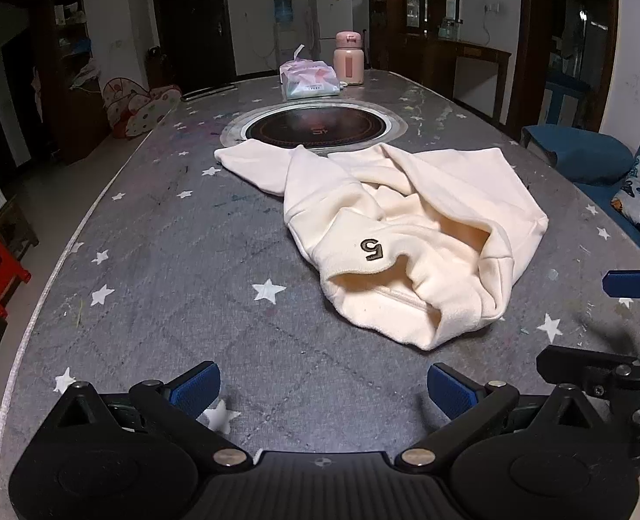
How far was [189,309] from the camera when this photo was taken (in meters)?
0.222

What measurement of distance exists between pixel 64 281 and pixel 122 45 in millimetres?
4179

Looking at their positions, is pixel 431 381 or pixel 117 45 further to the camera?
pixel 117 45

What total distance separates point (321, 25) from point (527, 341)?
182.65 inches

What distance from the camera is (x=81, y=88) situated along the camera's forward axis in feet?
8.220

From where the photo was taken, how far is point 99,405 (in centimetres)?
6.8

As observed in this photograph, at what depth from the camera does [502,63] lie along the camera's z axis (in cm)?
188.0

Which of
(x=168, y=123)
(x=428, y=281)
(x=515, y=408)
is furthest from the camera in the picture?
(x=168, y=123)

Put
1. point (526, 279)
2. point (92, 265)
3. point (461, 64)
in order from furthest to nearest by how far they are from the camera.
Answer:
point (461, 64)
point (92, 265)
point (526, 279)

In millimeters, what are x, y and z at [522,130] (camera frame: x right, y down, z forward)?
(838, -561, 1084)

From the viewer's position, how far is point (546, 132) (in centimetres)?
103.4

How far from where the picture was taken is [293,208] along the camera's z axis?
283 mm

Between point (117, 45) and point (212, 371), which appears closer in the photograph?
point (212, 371)

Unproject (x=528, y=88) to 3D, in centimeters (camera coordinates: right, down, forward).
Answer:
(163.8, -141.4, 191.2)

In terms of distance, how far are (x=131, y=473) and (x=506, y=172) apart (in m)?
0.451

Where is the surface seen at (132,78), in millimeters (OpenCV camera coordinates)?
(-2284, -2285, 3033)

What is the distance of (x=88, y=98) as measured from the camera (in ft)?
8.702

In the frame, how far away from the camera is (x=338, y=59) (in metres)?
0.731

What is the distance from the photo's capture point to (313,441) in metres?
0.150

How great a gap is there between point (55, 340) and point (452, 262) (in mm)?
333

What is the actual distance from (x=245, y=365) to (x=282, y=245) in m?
0.115

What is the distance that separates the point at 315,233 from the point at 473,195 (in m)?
0.181

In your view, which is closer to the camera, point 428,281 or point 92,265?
point 428,281
